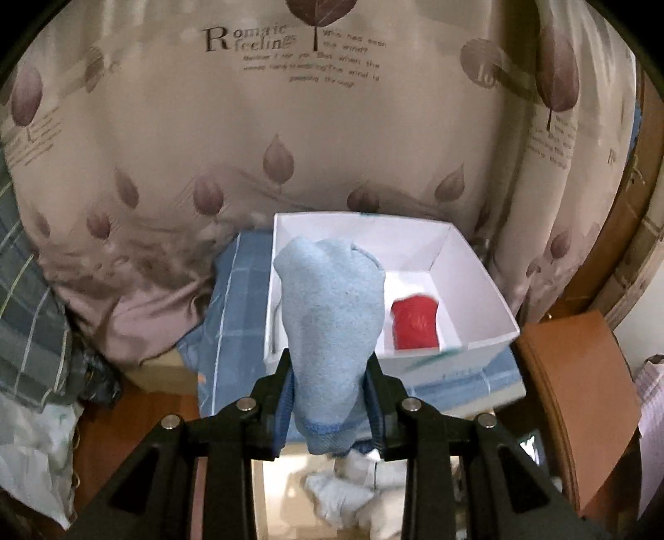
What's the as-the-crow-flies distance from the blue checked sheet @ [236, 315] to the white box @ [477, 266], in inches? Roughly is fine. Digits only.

14

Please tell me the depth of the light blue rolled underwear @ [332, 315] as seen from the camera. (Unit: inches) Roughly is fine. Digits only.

4

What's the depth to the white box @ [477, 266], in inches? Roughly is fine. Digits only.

13

